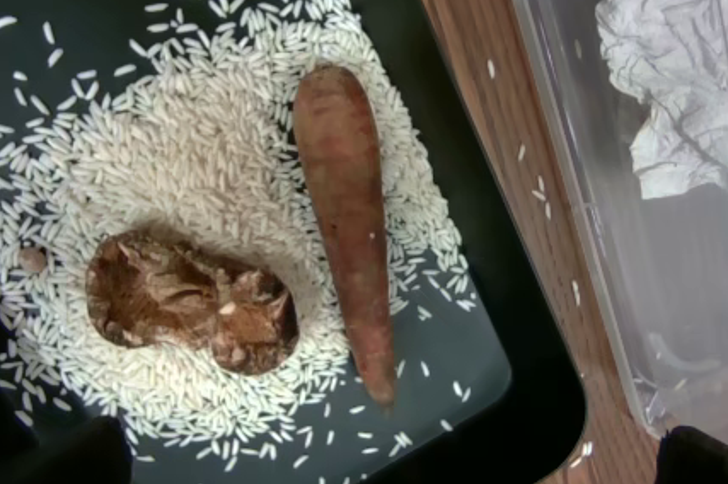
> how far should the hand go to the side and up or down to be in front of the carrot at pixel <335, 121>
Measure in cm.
1.8 to the left / 3.3 up
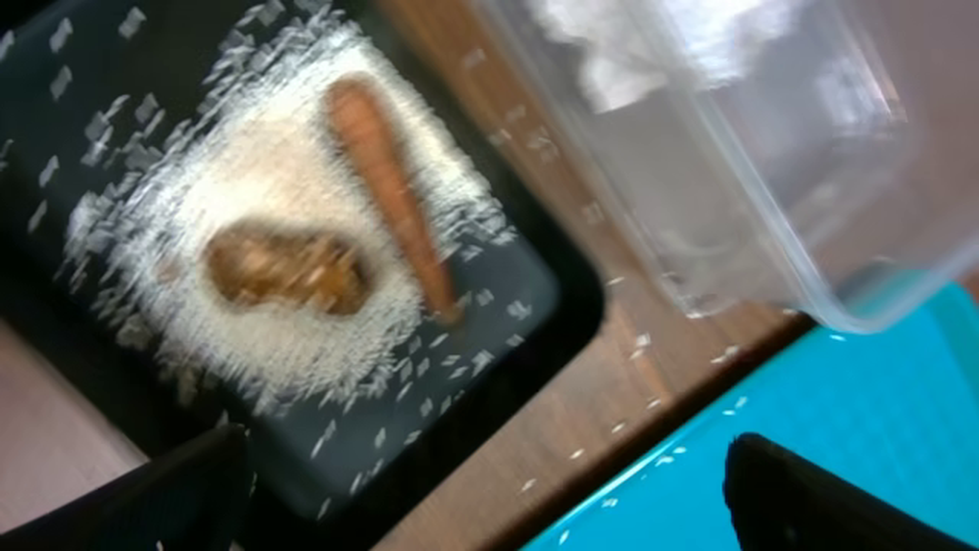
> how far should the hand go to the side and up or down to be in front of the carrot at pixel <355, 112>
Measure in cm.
5.7 to the left / 4.2 up
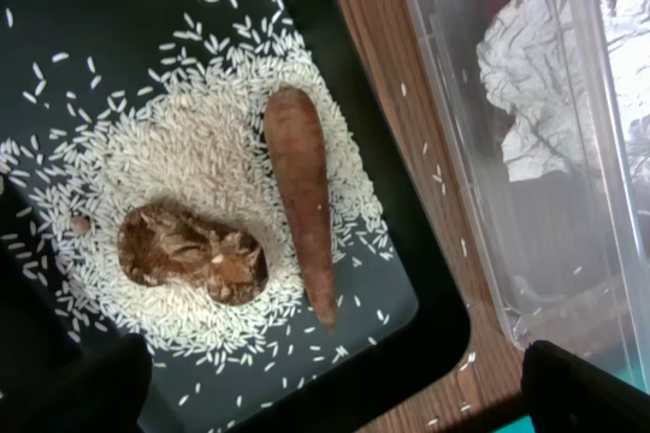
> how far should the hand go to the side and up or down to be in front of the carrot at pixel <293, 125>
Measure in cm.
1.9 to the left / 3.3 up
